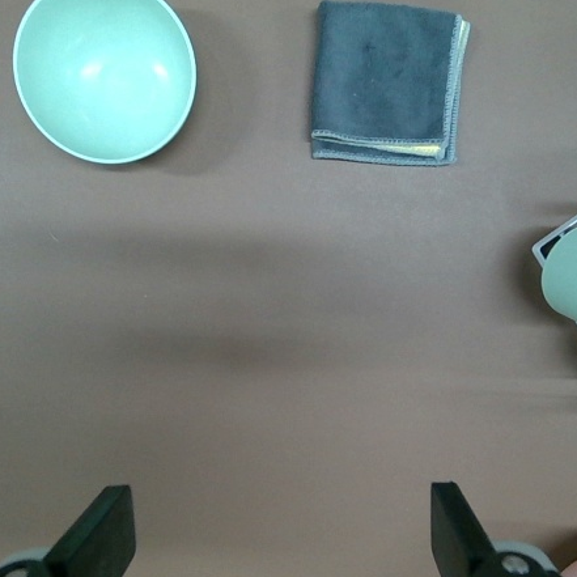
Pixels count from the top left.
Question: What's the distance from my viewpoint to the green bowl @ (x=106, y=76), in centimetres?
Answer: About 41.6 centimetres.

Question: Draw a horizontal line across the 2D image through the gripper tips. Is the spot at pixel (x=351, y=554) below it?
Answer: Yes.

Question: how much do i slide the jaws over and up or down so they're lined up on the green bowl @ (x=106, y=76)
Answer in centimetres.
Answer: About 16.1 centimetres to the left and 22.0 centimetres up.

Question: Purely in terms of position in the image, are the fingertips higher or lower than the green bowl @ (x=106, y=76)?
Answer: In the image, the fingertips appear lower than the green bowl @ (x=106, y=76).

